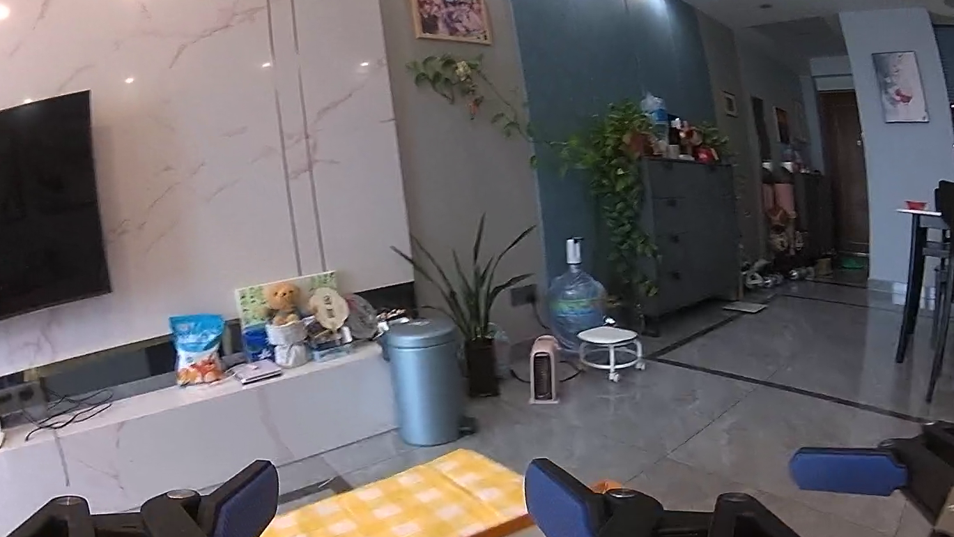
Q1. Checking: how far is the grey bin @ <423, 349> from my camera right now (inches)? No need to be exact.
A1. 67 in

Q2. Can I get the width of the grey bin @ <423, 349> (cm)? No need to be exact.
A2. 23 cm

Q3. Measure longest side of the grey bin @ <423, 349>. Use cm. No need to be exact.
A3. 43 cm

